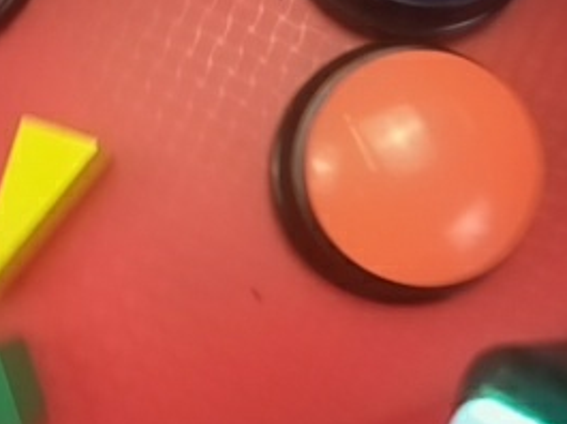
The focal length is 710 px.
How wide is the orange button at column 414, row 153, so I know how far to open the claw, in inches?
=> 3.0 inches or so.
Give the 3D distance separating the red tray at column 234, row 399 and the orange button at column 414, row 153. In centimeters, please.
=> It comes to 9.9 centimeters.
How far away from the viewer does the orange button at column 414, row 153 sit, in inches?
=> It's 8.2 inches away.
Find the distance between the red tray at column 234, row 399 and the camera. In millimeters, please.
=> Maybe 236 millimeters.
